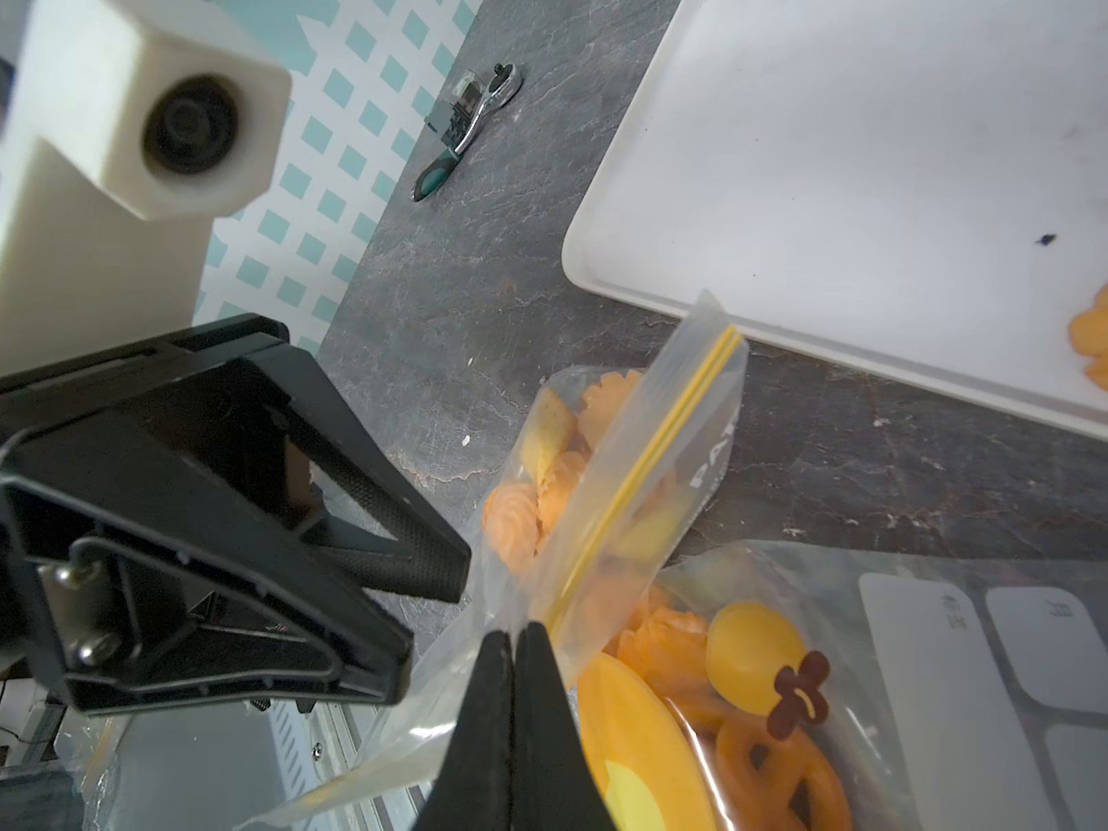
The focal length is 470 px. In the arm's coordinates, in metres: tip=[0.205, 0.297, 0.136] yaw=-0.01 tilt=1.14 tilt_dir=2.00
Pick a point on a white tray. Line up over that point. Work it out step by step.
White tray: at (849, 160)
Going straight down, the gripper lands at: (695, 673)
Error right in the picture ≈ 0.093 m
Error up in the picture ≈ 0.184 m
Picture right, in the arm's axes = (cos(yaw), sin(yaw)) = (cos(-0.01), sin(-0.01)) = (1.000, -0.010)
Picture up, in the arm's axes = (-sin(yaw), cos(yaw)) = (0.010, 1.000)
Move = error right × picture right + error up × picture up = 0.093 × (1.000, -0.010) + 0.184 × (0.010, 1.000) = (0.095, 0.183) m
Target = tip + move = (0.205, 0.297) + (0.095, 0.183) = (0.300, 0.480) m
Length of the move = √(0.095² + 0.183²) = 0.206 m
Lined up before the move (within 0.02 m)? 0.206 ≥ 0.02, so no
